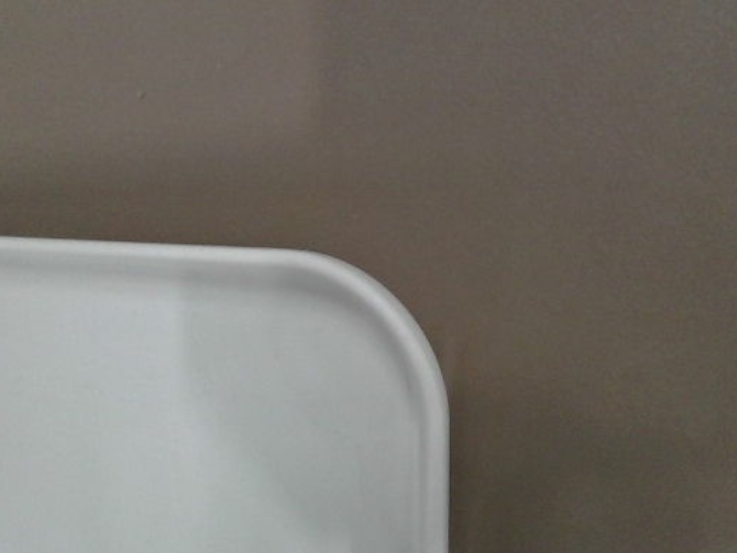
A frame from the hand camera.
1. How far is the point at (66, 49) from me, looking through this camera?
Approx. 207 mm
2. For this image, is the point at (398, 499) less than 300 mm away from the camera? Reply YES or NO.
YES
3. does the point at (559, 164) exceed 70 mm in distance from the camera
Reply YES or NO.
YES
